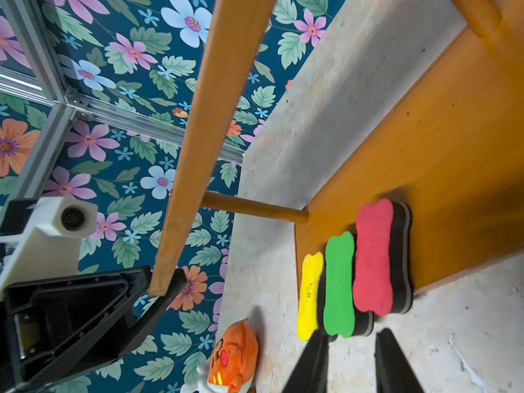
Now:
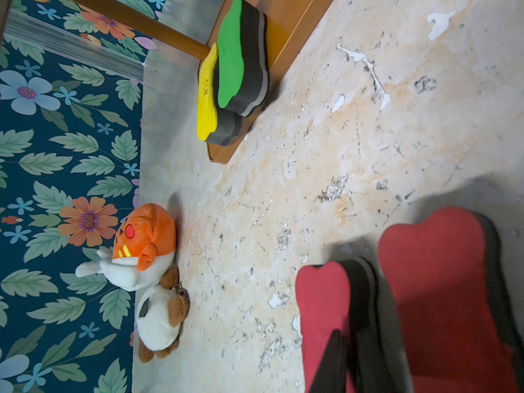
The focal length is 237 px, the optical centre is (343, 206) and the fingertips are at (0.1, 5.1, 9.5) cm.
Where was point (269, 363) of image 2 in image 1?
out of view
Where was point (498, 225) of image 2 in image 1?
out of view
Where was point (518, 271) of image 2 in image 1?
out of view
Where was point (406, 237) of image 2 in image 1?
out of view
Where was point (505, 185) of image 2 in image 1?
out of view
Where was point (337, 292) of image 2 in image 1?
out of view
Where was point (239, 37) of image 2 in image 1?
[351, 277]
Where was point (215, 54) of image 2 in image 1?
[321, 265]
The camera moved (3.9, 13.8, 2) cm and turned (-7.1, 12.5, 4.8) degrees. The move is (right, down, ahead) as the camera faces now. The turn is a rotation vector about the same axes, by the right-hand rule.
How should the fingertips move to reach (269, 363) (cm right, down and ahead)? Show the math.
Match in image 1: out of view, so can't triangulate
Depth ≈ 16.2 cm
Right of the camera ≈ -5.1 cm
Down from the camera ≈ 10.1 cm
Offset = (right, down, depth) - fingertips = (-5.1, 10.1, 16.2) - (0.1, 5.1, 9.5) = (-5.2, 5.0, 6.7) cm
Is that point where the fingertips would close? no
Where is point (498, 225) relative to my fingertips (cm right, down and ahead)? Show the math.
Match in image 1: out of view, so can't triangulate
Depth ≈ 8.1 cm
Right of the camera = (x - centre x) × depth / focal length = (498 - 343) × 8.1 / 237 = 5.3 cm
Down from the camera = (y - centre y) × depth / focal length = (225 - 206) × 8.1 / 237 = 0.6 cm
Offset = (right, down, depth) - fingertips = (5.3, 0.6, 8.1) - (0.1, 5.1, 9.5) = (5.2, -4.5, -1.4) cm
Is that point where the fingertips would close? no
